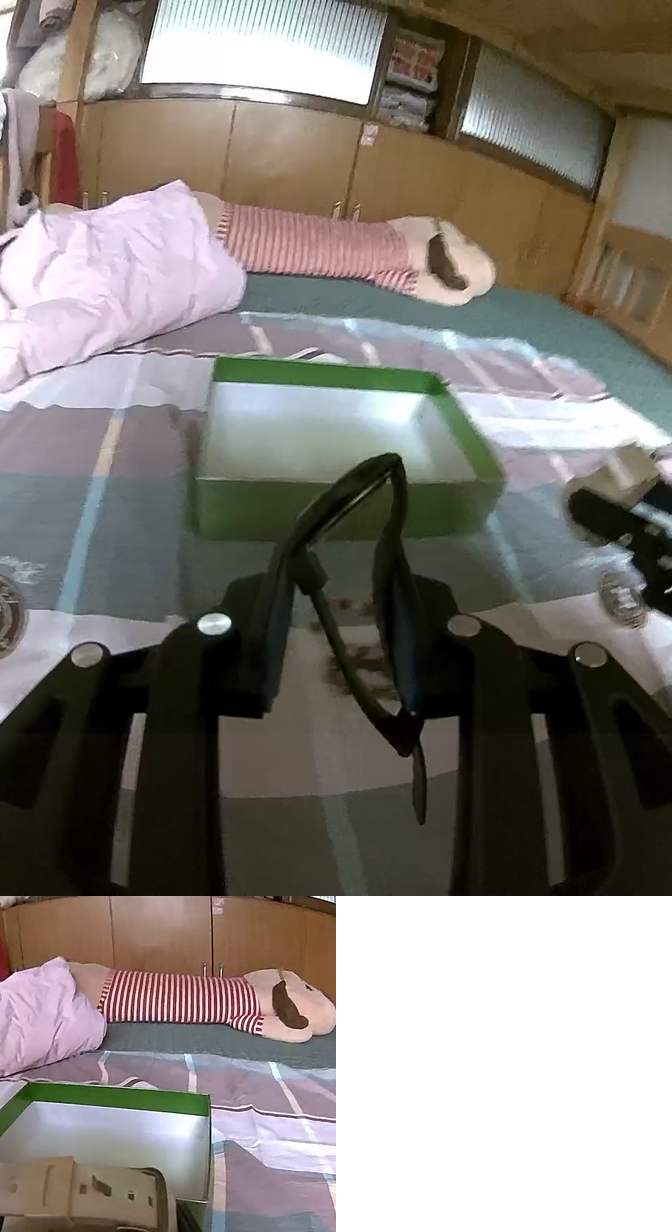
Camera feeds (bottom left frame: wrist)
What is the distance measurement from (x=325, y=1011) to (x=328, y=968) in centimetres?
34.7

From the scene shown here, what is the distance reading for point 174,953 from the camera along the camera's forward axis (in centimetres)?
121.7

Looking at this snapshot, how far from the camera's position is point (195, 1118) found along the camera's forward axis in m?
0.45

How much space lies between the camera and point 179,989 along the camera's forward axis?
41.47 inches

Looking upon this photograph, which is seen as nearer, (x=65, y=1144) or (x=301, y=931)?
(x=65, y=1144)

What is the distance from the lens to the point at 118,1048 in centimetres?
82.2

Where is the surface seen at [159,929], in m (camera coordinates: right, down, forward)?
(-0.011, -0.525, 1.183)

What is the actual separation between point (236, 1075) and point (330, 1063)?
1.125 ft

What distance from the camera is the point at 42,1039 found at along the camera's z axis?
0.67 metres

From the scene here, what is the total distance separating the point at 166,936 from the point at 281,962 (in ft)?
1.53

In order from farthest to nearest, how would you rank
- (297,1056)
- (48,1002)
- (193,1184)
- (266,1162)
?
1. (297,1056)
2. (48,1002)
3. (266,1162)
4. (193,1184)

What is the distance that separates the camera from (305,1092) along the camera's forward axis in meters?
0.63

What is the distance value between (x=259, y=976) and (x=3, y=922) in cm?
100.6

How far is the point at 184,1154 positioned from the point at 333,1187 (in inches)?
8.59

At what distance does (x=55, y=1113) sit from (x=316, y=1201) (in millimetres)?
397

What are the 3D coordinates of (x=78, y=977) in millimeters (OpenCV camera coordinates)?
(-279, -294, 1019)

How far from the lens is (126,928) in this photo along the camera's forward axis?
117.8 cm

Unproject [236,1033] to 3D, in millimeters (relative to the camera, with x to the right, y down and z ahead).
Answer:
(214, -98, 987)

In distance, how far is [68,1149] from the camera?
0.42 metres

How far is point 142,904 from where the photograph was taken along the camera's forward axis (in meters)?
1.15

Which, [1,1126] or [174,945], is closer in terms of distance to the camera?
[1,1126]

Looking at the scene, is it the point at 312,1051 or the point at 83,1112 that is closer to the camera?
the point at 83,1112

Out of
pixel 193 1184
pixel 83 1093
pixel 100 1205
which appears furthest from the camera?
pixel 83 1093
